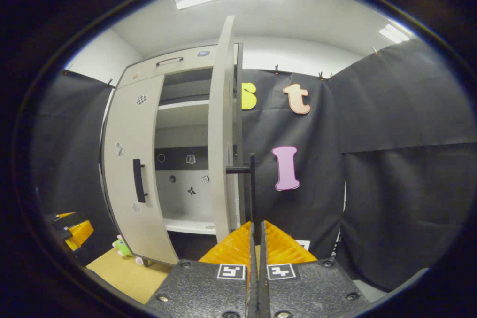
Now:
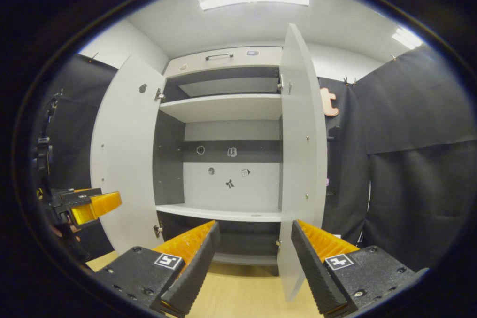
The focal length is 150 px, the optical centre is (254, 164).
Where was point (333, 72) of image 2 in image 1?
[310, 67]
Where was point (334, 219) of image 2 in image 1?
[307, 219]
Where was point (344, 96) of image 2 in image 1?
[318, 92]
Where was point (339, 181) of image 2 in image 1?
[312, 180]
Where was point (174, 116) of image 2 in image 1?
hidden
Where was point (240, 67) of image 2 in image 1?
[190, 71]
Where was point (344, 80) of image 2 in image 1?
[319, 75]
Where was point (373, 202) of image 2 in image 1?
[349, 202]
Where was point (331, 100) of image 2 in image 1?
[303, 96]
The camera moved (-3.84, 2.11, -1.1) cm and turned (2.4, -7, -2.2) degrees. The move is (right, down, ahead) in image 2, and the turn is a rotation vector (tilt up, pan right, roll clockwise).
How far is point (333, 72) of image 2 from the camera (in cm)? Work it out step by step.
In image 1: (310, 67)
Lens distortion: too large to triangulate
Depth by eye ≈ 35.6 cm
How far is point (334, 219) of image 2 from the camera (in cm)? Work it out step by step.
In image 1: (307, 219)
Lens distortion: too large to triangulate
Depth by eye ≈ 33.5 cm
